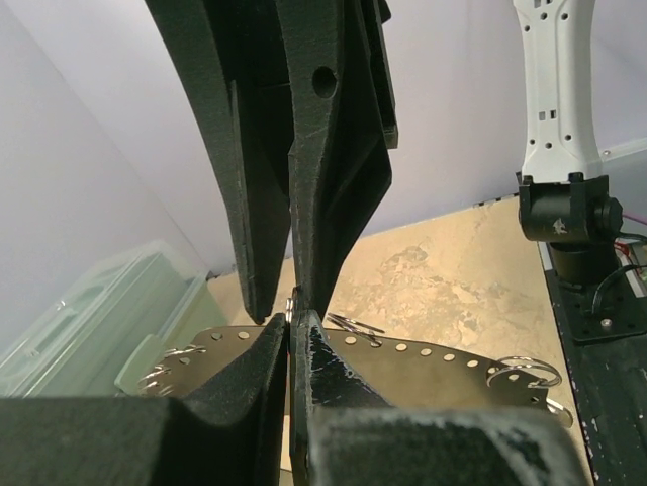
Query: Tell me the distance from the viewpoint to the green toolbox near 77,334.
Result: 575 mm
Query: Say the depth of pixel 470,65.
Result: 673 mm
Query: How far back from the lens is pixel 402,112?
Result: 743 mm
